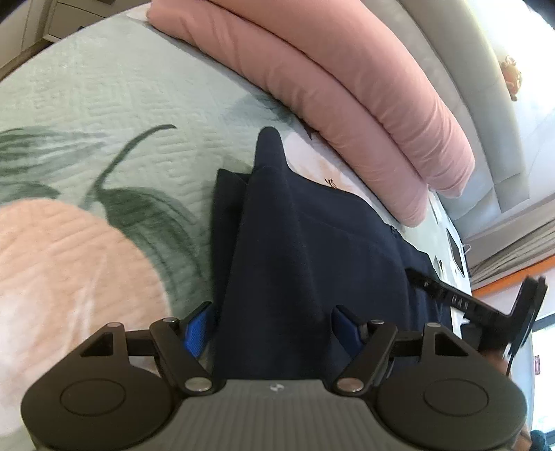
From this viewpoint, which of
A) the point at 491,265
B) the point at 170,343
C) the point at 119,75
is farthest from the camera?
the point at 491,265

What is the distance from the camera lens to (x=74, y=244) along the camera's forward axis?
0.345 feet

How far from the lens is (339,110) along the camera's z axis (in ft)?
1.060

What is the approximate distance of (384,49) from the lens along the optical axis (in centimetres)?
24.2

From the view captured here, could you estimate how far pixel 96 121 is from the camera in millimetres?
136

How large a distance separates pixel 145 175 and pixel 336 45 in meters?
0.267

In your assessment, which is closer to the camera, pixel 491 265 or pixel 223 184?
pixel 223 184

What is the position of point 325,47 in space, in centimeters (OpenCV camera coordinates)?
(6.0, -23.5, 25.1)

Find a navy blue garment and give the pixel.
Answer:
(305,249)

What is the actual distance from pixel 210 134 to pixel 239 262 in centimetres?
13.9

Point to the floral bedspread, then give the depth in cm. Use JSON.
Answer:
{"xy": [103, 104], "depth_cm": 14.4}

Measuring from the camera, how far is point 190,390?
5.4 centimetres

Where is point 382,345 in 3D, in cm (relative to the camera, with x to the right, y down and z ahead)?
(3.5, 3.5, 7.5)

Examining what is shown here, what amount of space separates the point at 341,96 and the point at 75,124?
1.034ft

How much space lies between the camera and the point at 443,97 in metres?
0.732

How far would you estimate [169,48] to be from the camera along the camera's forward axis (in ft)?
0.724

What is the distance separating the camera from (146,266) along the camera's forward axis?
5.19 inches

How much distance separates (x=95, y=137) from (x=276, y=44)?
0.248 meters

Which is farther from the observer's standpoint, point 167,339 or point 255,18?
point 255,18
